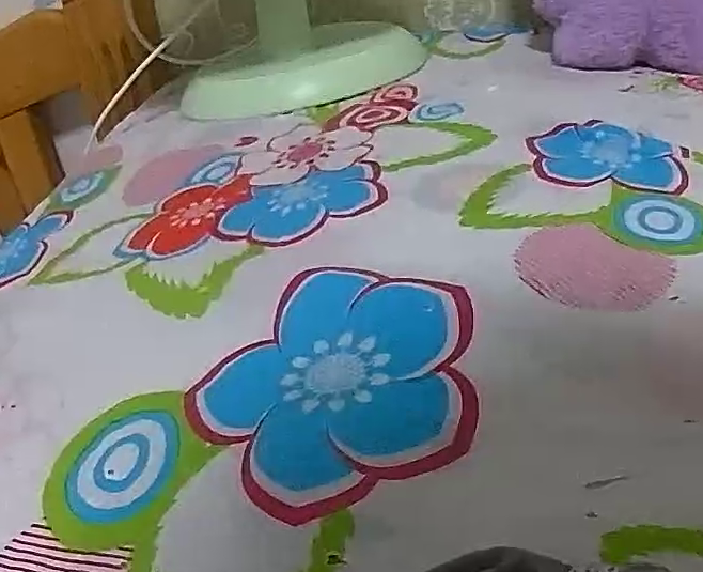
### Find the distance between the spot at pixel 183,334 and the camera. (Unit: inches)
Approximately 8.6 inches

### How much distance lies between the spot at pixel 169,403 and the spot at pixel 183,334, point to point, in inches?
Approximately 1.3 inches

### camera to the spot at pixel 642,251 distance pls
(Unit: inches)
Approximately 8.4 inches

